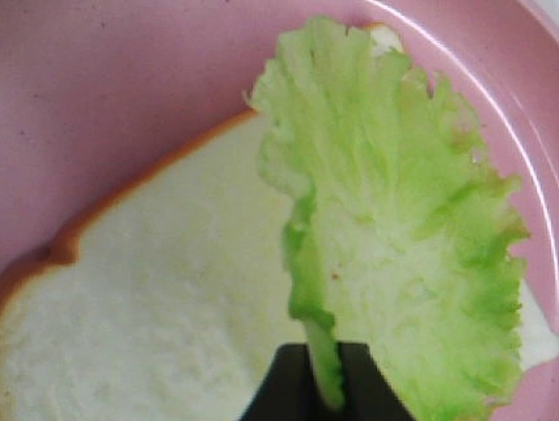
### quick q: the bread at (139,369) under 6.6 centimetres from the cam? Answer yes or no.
No.

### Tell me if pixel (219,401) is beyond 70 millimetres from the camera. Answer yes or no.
Yes.

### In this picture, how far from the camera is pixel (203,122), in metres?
0.171 metres.

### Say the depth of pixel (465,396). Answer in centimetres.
16.4 centimetres.

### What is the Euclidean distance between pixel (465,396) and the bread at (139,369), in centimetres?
8.2 centimetres.

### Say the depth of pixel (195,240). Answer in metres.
0.147 metres.

